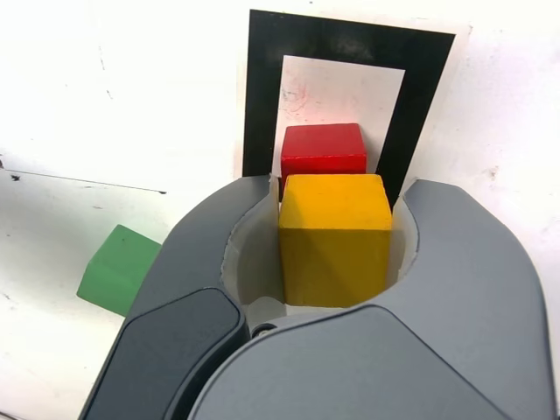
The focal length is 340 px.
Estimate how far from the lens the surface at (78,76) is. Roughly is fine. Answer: Around 19 cm
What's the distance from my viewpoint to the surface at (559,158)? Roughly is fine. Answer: Around 19 cm
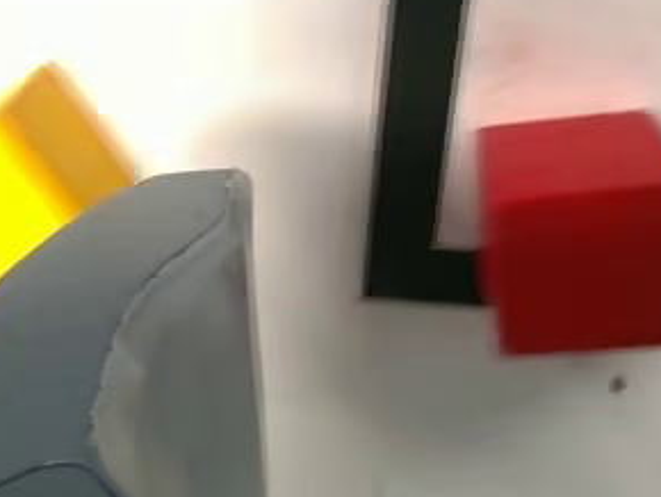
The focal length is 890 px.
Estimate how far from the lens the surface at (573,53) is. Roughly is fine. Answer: Around 21 cm
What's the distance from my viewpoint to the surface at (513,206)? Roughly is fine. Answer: Around 19 cm
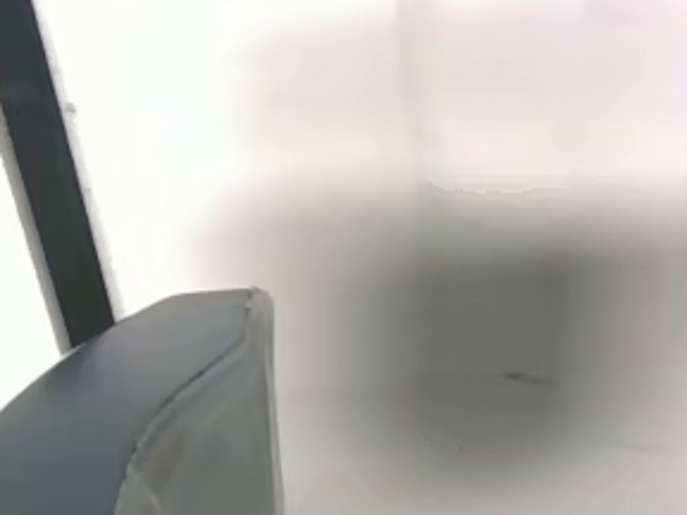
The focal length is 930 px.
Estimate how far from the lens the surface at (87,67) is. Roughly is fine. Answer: Around 25 cm
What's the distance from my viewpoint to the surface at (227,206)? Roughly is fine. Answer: Around 26 cm
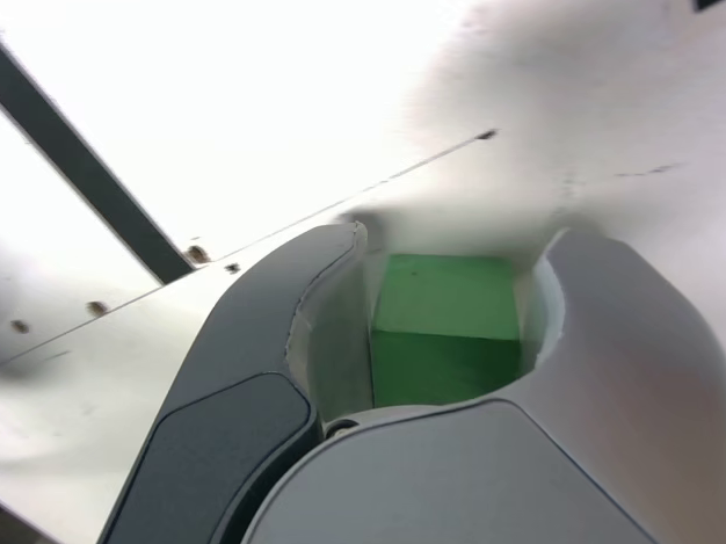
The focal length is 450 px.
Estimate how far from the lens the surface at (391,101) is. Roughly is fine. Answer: Around 13 cm
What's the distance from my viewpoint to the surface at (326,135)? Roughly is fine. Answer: Around 14 cm
